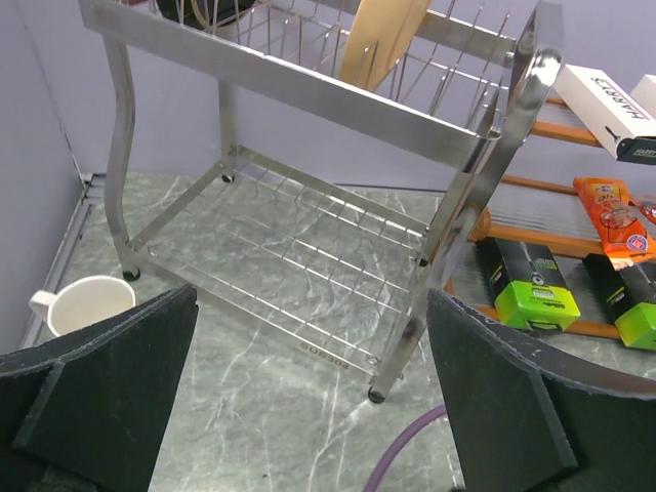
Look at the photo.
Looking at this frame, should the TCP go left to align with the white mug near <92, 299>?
yes
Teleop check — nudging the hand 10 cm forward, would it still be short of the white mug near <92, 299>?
yes
